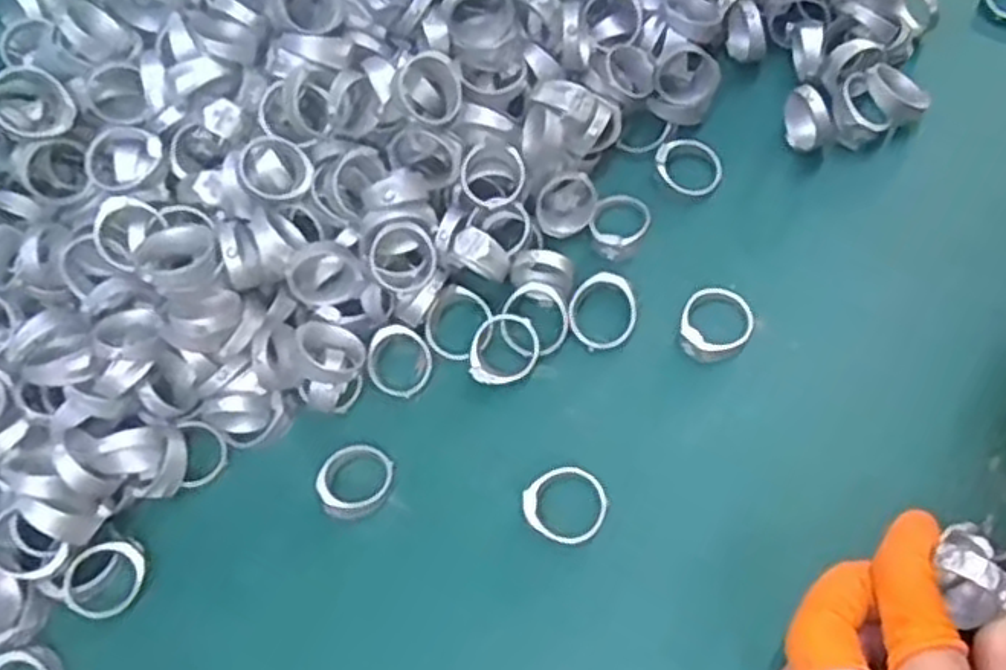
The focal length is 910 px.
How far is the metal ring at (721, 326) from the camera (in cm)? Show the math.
Endpoints: (677, 327), (755, 326)
True size: about 2.8 cm
Size in pixels = sqrt((755 - 677)^2 + (327 - 326)^2) = 78 px
Depth = focal length * true size / size in pixels = 910 * 2.8 / 78 = 32.7 cm
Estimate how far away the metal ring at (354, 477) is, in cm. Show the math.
Endpoints: (314, 482), (394, 482)
True size: about 2.7 cm
Size in pixels = 394 - 314 = 80 px
Depth = focal length * true size / size in pixels = 910 * 2.7 / 80 = 30.7 cm
